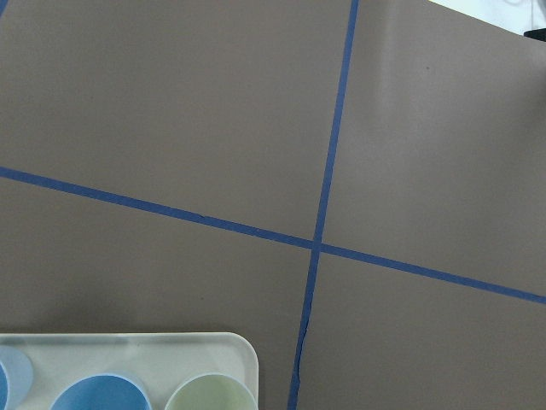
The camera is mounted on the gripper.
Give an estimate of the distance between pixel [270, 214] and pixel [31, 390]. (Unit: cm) 28.2
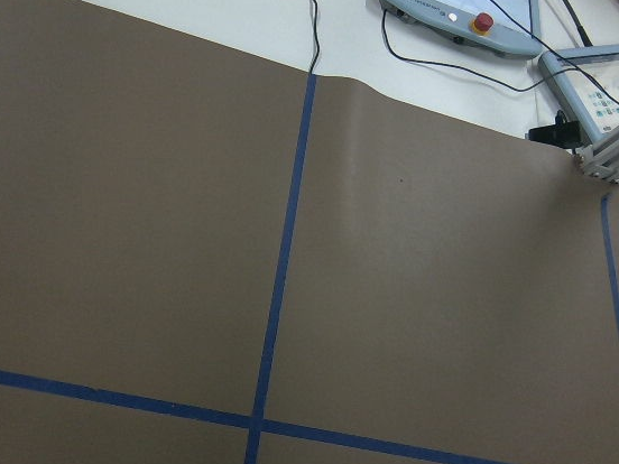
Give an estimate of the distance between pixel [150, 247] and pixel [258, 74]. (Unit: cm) 24.4
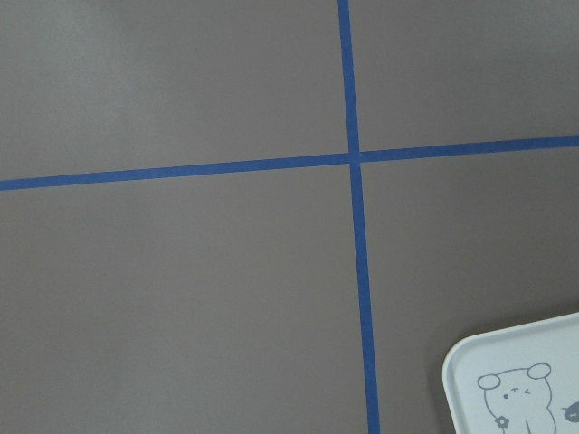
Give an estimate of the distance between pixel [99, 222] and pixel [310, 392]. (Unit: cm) 24.8
